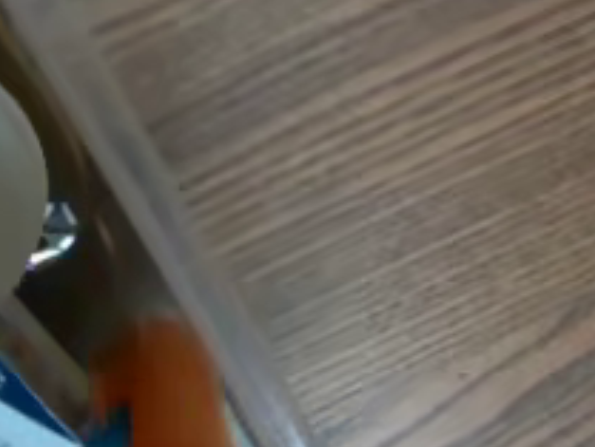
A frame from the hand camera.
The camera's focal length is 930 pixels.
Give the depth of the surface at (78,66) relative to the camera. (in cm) approx. 20.3 cm
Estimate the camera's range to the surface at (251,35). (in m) approx. 0.211 m
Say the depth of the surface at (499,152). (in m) approx. 0.232 m
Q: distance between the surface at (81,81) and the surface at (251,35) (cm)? approx. 3.9 cm
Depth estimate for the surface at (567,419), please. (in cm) approx. 25.5 cm
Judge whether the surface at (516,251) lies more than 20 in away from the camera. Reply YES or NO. NO
